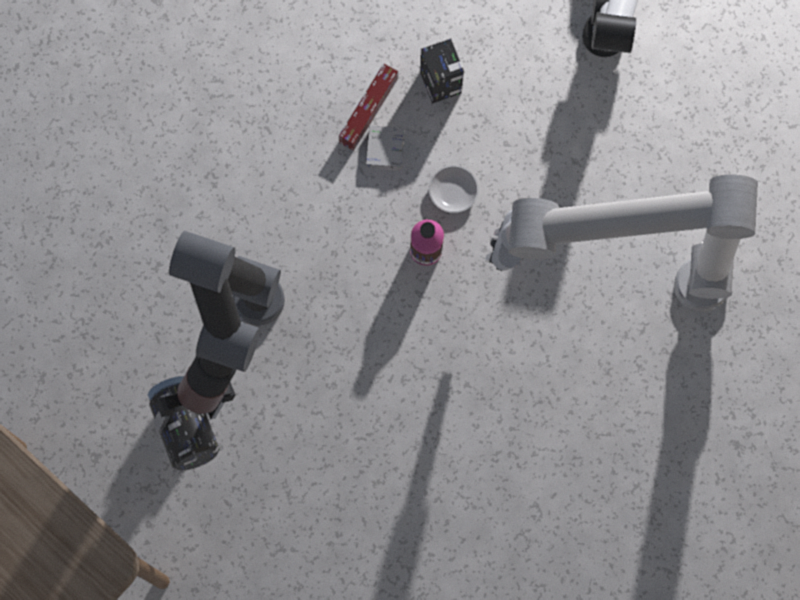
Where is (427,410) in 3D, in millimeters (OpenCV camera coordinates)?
(53, 214, 3341)

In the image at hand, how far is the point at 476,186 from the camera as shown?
11.244ft

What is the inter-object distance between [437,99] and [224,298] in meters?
0.94

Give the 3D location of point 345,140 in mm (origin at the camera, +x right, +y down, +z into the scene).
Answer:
(-108, -317, 3428)

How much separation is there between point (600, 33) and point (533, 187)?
1.191 feet

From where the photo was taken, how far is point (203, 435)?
2.97 m

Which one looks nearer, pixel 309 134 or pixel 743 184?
pixel 743 184

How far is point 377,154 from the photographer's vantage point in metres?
3.44

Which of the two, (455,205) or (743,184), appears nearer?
(743,184)

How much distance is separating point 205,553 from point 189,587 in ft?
0.23

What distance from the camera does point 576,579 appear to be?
3266 millimetres

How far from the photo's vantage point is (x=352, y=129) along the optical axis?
3.43 metres

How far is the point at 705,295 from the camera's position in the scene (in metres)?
3.30

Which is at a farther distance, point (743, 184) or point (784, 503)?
point (784, 503)

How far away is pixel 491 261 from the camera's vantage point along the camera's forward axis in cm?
320.7

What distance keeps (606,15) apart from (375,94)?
1.624 ft

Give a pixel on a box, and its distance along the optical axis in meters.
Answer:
[441, 70], 3.372 meters

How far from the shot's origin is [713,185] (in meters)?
2.88
